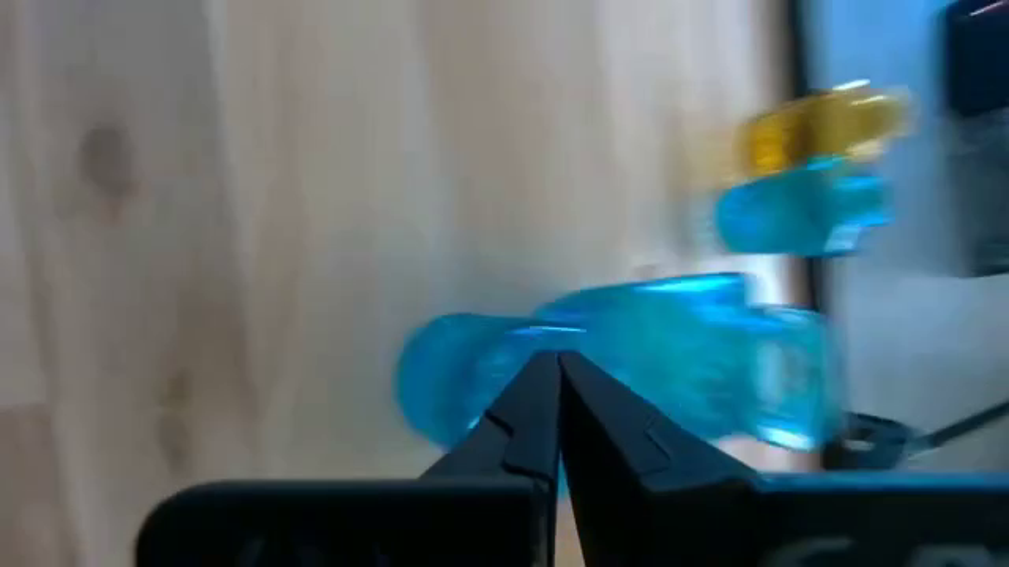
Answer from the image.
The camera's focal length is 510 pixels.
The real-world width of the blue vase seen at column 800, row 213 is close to 5.9 cm.
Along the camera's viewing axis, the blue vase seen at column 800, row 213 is 33.6 cm out.
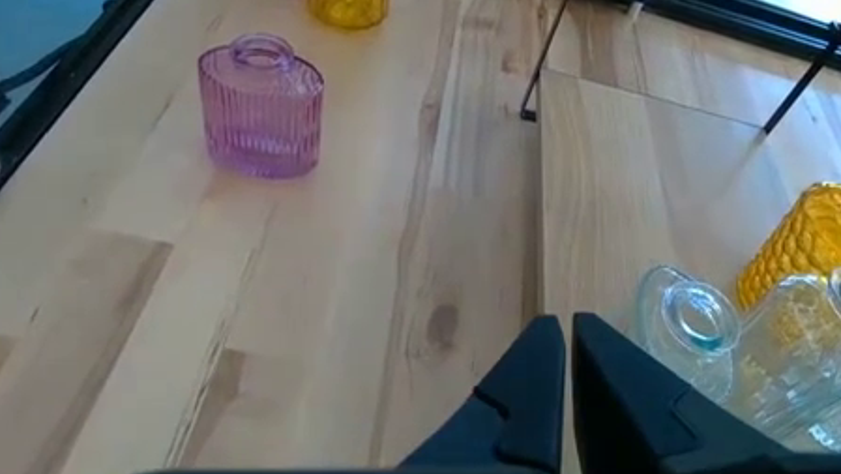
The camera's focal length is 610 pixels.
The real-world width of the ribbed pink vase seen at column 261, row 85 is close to 6.6 cm.
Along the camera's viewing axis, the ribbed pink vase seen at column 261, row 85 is 34.0 cm out.
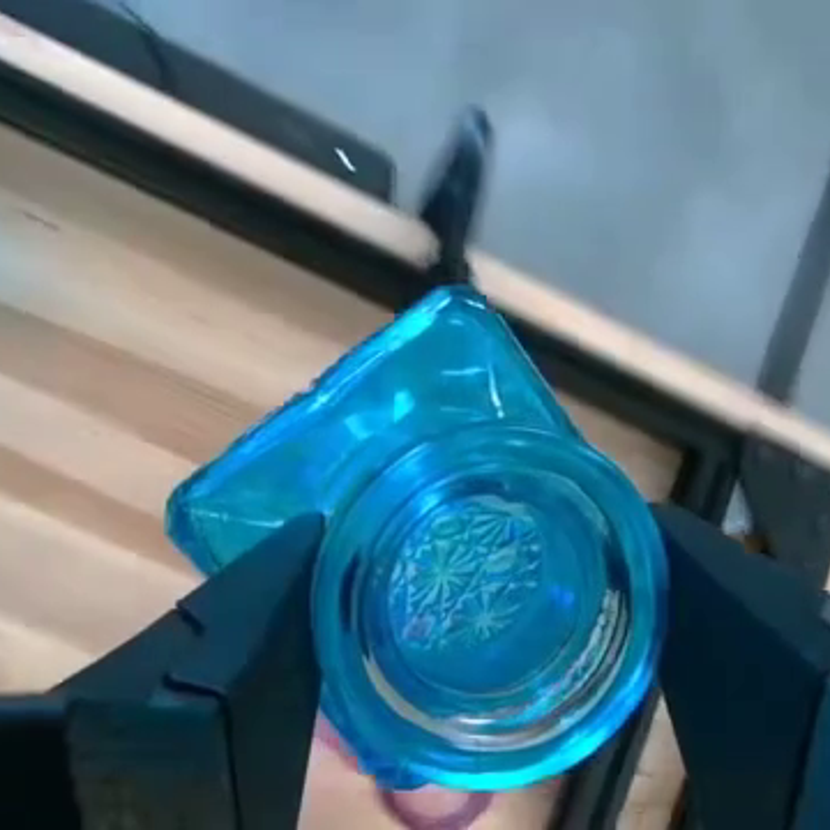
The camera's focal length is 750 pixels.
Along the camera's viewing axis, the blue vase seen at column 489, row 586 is 9.4 cm out.
